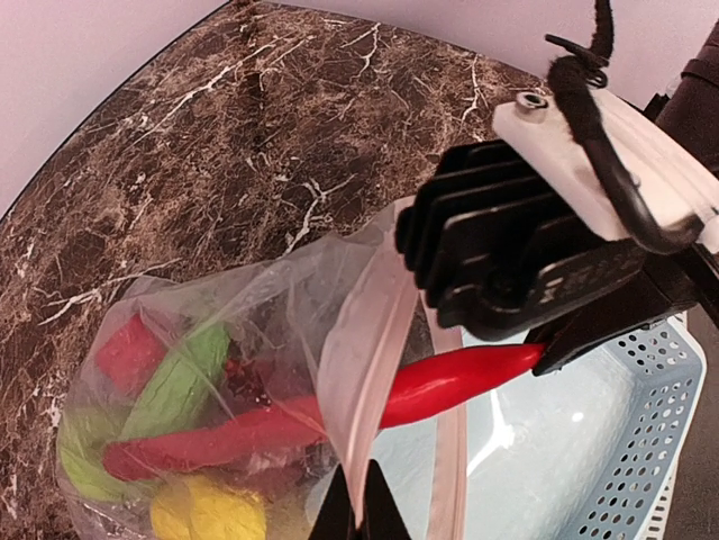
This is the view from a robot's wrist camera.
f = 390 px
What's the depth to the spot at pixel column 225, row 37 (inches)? 20.6 in
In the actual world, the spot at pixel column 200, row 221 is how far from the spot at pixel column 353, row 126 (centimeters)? 20.6 cm
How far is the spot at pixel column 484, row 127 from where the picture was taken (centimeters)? 45.2 cm
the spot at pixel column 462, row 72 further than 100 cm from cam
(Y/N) N
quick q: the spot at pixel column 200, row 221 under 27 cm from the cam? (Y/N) N
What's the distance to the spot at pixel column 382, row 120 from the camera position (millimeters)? 440 mm
